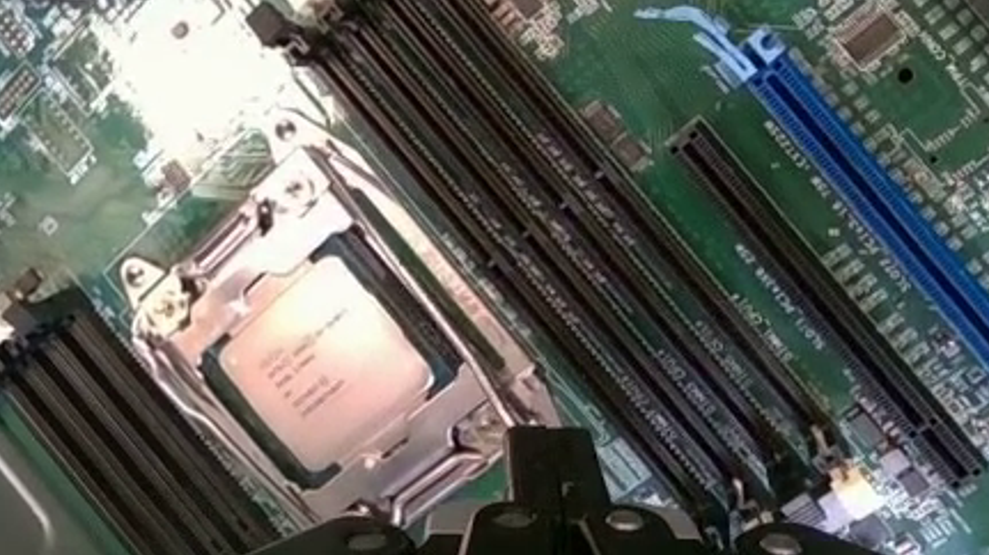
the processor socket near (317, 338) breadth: 8.2 cm.
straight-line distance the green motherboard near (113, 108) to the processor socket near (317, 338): 7.6 cm.
